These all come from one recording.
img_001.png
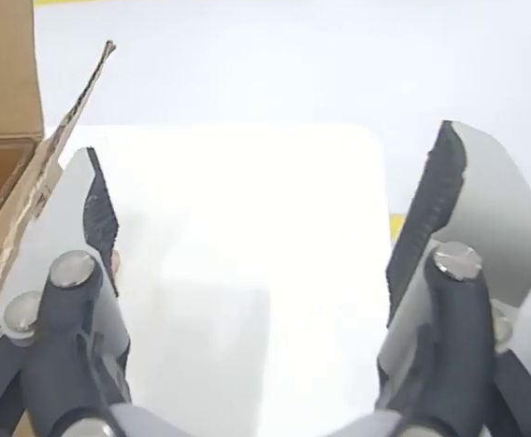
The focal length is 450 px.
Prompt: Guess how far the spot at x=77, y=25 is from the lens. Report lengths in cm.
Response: 201.6

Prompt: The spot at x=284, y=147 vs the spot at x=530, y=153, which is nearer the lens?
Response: spot at x=284, y=147

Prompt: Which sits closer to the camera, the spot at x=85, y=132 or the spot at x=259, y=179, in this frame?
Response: spot at x=259, y=179

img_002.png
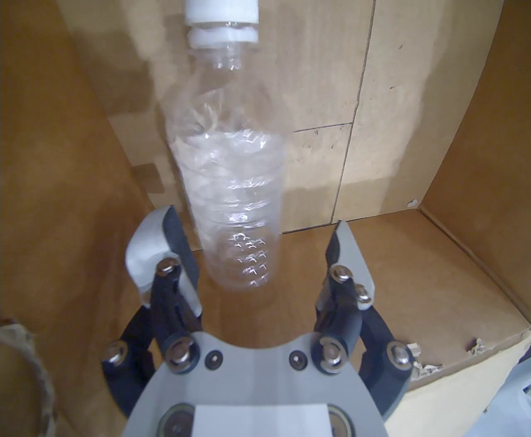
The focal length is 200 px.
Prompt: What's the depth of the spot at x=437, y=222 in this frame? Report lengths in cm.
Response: 21.2

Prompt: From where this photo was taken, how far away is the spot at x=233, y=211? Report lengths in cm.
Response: 13.1

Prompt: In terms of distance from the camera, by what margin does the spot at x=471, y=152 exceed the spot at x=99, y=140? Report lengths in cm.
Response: 5.3

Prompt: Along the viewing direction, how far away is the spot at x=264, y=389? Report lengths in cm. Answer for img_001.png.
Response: 35.5

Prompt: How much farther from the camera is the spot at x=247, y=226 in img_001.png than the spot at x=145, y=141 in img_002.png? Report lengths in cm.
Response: 30.8

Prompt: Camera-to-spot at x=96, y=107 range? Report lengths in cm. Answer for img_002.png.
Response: 11.3

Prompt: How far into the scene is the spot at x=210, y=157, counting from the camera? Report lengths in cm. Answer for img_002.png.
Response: 11.0

